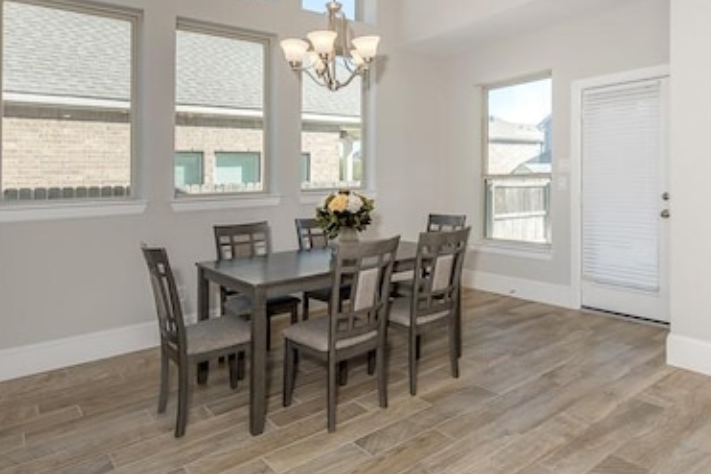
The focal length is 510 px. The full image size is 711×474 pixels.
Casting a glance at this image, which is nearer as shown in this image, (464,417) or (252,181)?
(464,417)

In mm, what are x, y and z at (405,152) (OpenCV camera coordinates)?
(590, -969, 5659)

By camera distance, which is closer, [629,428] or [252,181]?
[629,428]

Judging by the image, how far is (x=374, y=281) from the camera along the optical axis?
113 inches

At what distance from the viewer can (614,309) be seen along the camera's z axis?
452cm

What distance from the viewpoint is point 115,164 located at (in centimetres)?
414

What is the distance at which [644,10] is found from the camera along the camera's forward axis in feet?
12.8

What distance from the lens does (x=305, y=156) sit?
16.7 feet

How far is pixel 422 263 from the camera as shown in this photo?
319 centimetres

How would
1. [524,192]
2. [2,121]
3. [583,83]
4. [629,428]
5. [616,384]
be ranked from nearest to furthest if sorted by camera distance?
[629,428] < [616,384] < [2,121] < [583,83] < [524,192]

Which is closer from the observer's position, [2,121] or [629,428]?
[629,428]

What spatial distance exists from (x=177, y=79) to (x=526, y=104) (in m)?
3.45

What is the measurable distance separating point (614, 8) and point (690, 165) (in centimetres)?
182

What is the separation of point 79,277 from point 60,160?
2.81ft

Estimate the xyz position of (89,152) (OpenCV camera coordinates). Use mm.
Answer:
(-1951, -656, 4034)

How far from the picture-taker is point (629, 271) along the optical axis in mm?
4376

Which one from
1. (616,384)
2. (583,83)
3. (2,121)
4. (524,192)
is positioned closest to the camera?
(616,384)

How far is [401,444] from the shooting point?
2608mm

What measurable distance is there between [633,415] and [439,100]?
13.6 feet

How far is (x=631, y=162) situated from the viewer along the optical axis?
423cm

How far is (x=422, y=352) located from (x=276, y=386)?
110cm

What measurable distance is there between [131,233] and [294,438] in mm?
2228

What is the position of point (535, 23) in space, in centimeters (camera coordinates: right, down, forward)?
(179, -211, 467)
